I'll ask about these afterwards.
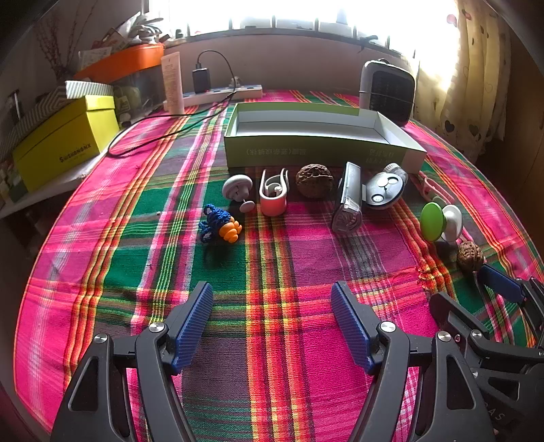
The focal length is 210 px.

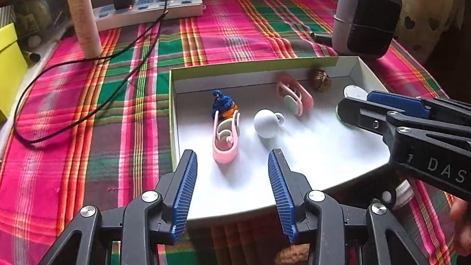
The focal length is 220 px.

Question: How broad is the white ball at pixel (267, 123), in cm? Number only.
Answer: 2.5

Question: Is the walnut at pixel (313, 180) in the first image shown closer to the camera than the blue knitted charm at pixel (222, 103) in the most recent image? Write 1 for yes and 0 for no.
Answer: 1

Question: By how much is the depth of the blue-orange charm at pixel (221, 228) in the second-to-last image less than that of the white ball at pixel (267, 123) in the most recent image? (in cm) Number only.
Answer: 4.9

